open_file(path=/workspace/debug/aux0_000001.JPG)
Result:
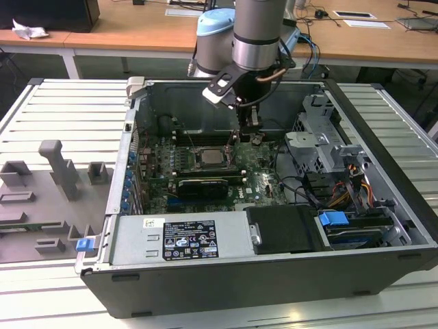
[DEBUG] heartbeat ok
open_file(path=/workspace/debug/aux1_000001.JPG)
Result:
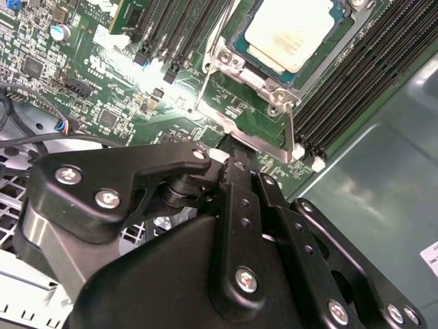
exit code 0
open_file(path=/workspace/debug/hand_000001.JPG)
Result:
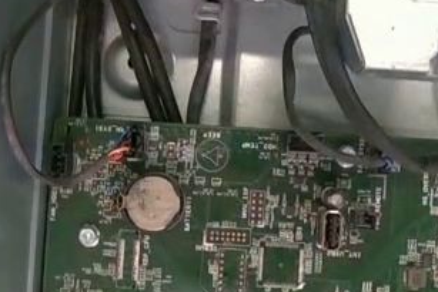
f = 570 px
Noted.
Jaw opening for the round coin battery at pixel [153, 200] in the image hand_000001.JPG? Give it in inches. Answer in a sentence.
The breadth of the round coin battery at pixel [153, 200] in the image hand_000001.JPG is about 0.9 inches.
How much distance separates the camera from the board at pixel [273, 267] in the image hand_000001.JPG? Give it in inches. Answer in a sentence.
From the lens, the board at pixel [273, 267] in the image hand_000001.JPG is about 8.4 inches away.
